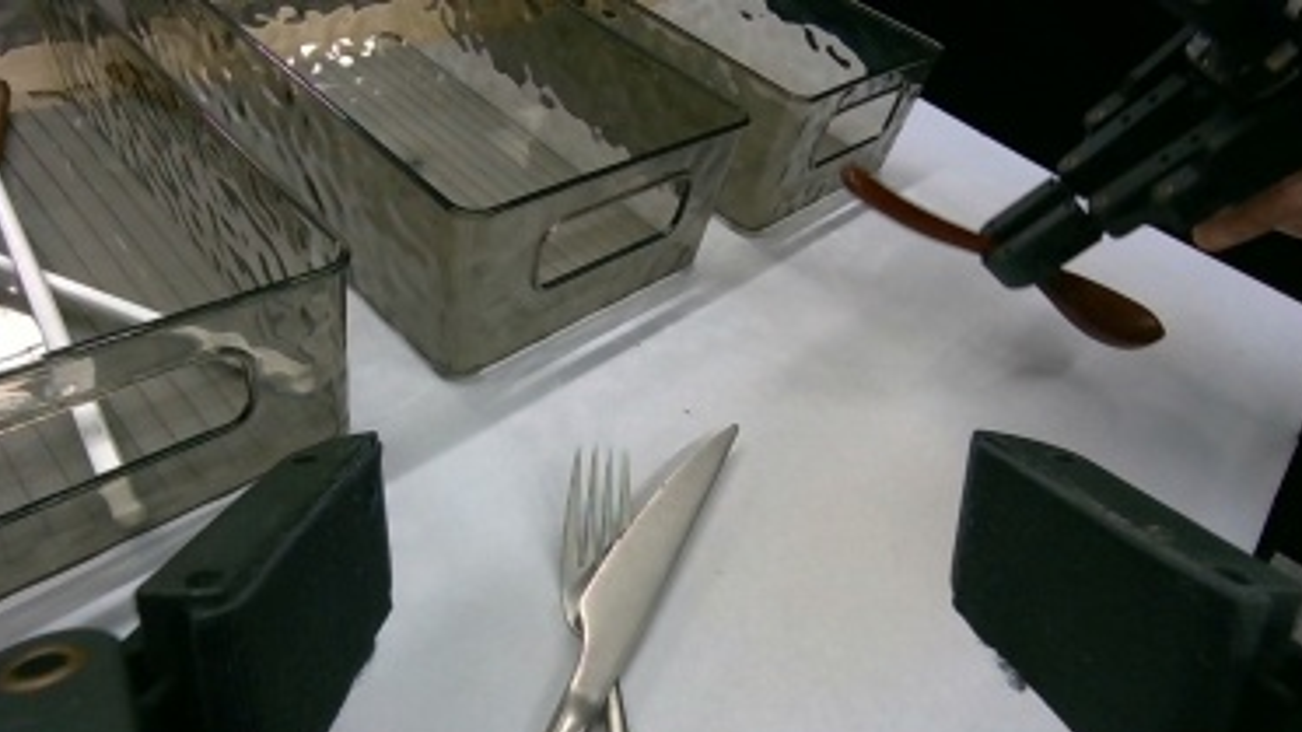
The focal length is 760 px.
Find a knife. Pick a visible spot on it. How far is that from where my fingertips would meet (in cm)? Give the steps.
Where the fingertips would meet: pixel (676, 471), depth ~ 11.4 cm
Knife: pixel (624, 586), depth ~ 23.8 cm
Ahead = object depth - fingertip depth = 23.8 - 11.4 = 12.4 cm
Right of the fingertips ~ -0.6 cm
Down from the fingertips ~ 4.4 cm
Straight-line distance = sqrt(ahead**2 + right**2 + down**2) = sqrt(12.4**2 + (-0.6)**2 + 4.4**2) = 13.2 cm
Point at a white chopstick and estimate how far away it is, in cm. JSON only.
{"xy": [124, 509], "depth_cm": 20.9}
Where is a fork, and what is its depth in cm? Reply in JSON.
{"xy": [600, 506], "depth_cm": 26.5}
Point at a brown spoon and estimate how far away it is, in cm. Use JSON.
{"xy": [1104, 313], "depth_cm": 33.8}
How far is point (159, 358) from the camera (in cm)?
18.3
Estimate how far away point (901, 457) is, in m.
0.315
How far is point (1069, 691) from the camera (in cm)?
7.9
